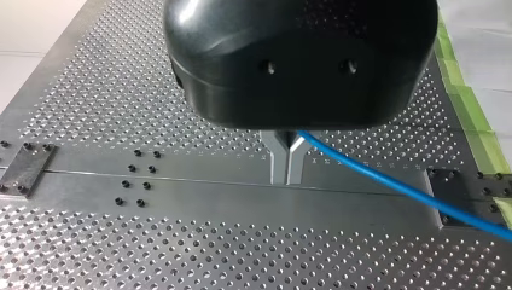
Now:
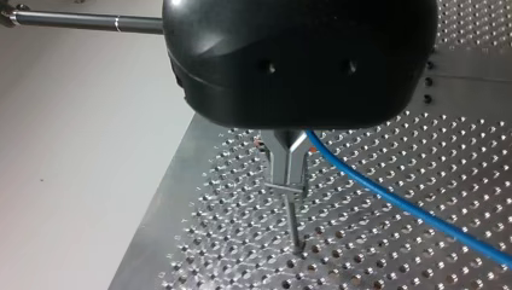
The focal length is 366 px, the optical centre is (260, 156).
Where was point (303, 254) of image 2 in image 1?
out of view
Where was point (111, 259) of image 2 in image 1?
out of view
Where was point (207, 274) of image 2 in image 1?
out of view
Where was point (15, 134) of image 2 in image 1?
out of view
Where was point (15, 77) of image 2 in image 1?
out of view
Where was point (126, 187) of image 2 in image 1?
out of view
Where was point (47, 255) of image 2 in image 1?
out of view
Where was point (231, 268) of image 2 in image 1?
out of view
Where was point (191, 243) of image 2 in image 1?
out of view
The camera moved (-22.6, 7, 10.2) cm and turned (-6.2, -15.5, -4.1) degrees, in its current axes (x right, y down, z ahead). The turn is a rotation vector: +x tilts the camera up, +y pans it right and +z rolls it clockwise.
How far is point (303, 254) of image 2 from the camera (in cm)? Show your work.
In image 1: out of view, so can't triangulate
Estimated depth ≈ 35.9 cm
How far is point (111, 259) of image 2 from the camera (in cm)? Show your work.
In image 1: out of view, so can't triangulate
Estimated depth ≈ 123.8 cm
